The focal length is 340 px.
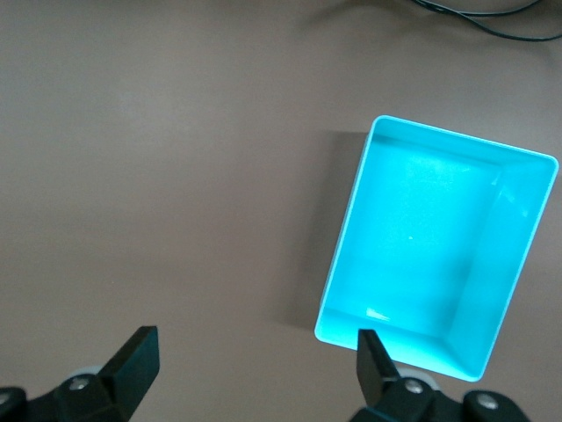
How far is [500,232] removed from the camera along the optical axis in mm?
501

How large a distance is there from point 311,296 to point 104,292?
37.1 cm

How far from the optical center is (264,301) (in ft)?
1.925

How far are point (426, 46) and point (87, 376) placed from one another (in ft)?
1.911

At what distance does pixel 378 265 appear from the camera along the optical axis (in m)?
0.562

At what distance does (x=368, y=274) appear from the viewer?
56.6cm

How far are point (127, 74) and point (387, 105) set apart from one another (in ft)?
1.397

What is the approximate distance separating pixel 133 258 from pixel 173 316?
127 millimetres

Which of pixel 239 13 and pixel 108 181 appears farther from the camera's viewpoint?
pixel 108 181

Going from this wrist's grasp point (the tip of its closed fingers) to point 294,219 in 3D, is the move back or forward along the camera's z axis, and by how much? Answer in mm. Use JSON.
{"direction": "forward", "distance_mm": 401}

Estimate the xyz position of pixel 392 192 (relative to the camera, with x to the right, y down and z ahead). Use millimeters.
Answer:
(177, -33, 546)

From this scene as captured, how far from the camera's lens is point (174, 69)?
55.0 cm

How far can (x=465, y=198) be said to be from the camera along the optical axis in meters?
0.538

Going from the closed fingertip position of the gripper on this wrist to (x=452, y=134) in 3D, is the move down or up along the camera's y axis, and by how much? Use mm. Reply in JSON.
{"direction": "up", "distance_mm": 159}

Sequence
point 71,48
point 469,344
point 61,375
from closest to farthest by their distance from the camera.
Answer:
point 469,344 → point 71,48 → point 61,375

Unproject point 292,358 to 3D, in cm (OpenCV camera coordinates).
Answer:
(1.7, 25.6, 59.6)

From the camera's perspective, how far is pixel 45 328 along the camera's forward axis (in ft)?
2.061

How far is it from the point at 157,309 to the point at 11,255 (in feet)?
0.942

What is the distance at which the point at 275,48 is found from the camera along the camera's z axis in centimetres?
53.3

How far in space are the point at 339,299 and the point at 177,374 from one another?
327 mm

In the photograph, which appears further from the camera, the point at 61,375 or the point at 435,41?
the point at 61,375

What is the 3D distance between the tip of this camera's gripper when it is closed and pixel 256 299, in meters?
0.435

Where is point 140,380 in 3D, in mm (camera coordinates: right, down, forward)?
(-55, 65, 130)

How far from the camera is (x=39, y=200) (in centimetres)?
59.8

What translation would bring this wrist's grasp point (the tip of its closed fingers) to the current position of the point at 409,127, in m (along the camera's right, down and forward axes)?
(0.179, -0.172, 0.287)

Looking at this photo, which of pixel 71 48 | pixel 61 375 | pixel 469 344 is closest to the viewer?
pixel 469 344

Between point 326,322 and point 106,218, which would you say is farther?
point 106,218
